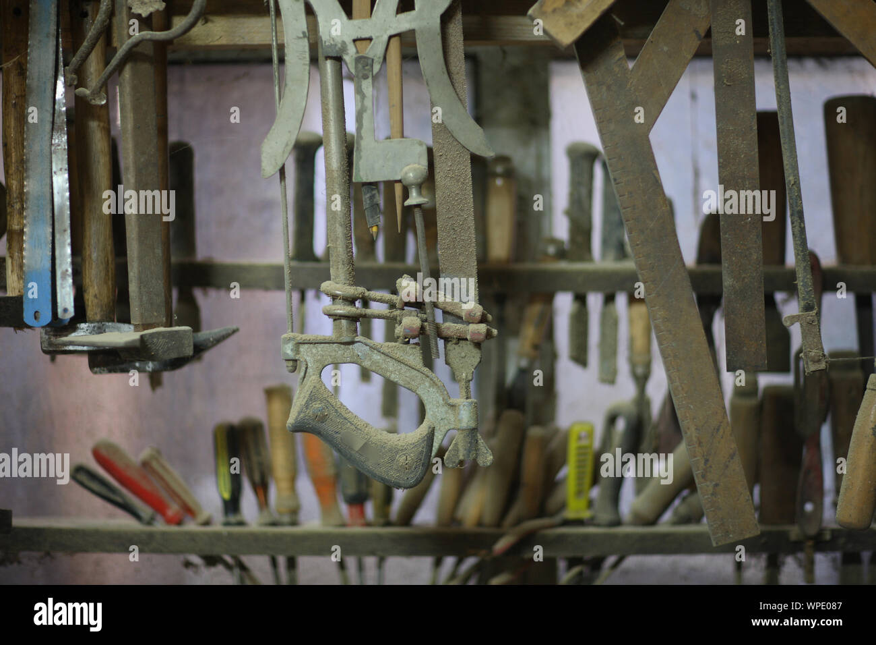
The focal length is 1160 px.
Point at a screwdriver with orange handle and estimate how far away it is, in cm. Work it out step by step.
Location: (324, 485)
Opposite edges: (312, 434), (347, 583)
Size in the image = √((347 - 312)² + (583 - 434)²) = 153 px
Actual size ≈ 14.5 cm
Distance = focal length · actual size / size in the image = 1160 · 14.5 / 153 = 109.9 cm
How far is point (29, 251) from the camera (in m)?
0.958
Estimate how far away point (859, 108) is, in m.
1.091
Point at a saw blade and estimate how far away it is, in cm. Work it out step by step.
Location: (60, 198)
Opposite edges: (60, 32), (62, 321)
Size in the image = √((62 - 60)² + (321 - 32)²) = 289 px
Actual size ≈ 24.0 cm
Distance = focal length · actual size / size in the image = 1160 · 24.0 / 289 = 96.3 cm
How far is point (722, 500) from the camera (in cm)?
93.6
